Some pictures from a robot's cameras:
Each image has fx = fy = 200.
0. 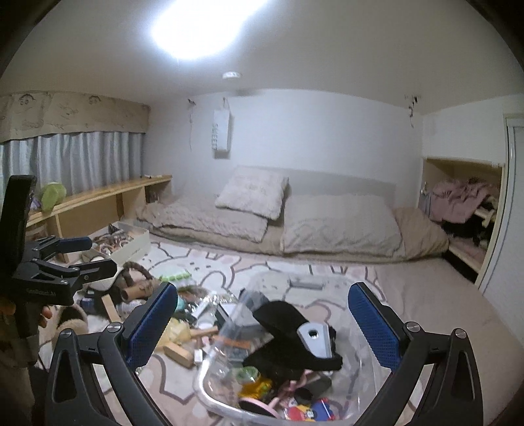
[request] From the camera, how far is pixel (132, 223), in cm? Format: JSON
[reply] {"result_cm": 118.5}
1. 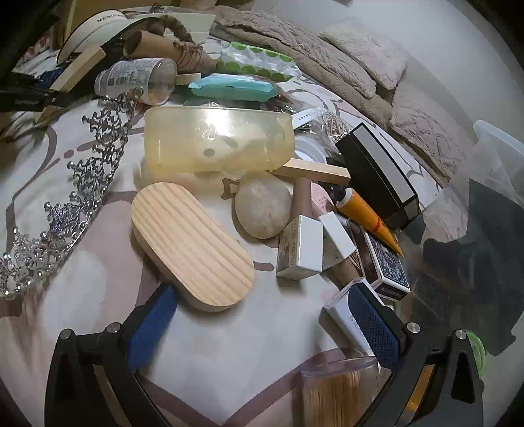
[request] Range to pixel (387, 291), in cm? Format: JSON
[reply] {"result_cm": 14.5}
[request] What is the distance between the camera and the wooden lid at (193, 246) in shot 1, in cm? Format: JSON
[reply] {"result_cm": 10.8}
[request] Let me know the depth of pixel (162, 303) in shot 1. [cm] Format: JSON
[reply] {"result_cm": 8.8}
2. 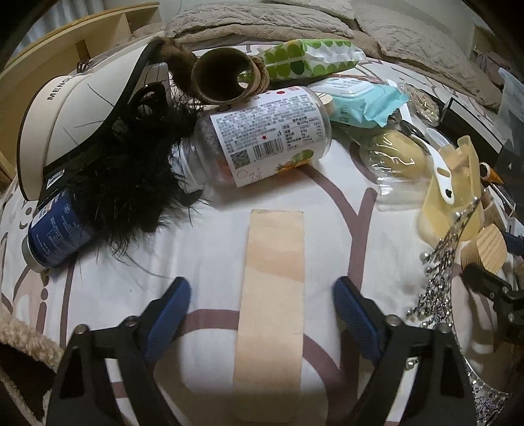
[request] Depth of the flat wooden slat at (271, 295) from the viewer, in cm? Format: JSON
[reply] {"result_cm": 10.7}
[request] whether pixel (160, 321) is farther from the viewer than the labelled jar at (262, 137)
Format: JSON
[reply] {"result": false}
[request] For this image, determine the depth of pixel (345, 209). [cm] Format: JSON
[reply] {"result_cm": 14.0}
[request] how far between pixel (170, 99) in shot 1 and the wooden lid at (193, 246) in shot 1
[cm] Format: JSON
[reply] {"result_cm": 23.2}
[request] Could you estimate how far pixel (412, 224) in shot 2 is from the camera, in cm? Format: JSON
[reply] {"result_cm": 12.8}
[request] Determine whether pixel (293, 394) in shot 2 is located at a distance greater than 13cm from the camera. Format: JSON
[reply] {"result": false}
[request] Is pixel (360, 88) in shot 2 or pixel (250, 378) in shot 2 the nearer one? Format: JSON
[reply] {"result": "pixel (250, 378) in shot 2"}
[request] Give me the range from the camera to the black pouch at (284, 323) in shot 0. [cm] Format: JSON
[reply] {"result_cm": 46.5}
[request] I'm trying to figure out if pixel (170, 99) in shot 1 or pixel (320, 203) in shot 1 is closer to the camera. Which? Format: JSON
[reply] {"result": "pixel (320, 203) in shot 1"}
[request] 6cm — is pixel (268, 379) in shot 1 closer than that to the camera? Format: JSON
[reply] {"result": false}
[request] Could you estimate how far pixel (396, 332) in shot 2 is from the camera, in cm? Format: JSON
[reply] {"result_cm": 5.9}
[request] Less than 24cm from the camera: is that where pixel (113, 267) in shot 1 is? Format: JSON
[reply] {"result": true}
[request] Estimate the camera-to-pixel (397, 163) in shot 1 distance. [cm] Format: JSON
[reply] {"result_cm": 40.5}
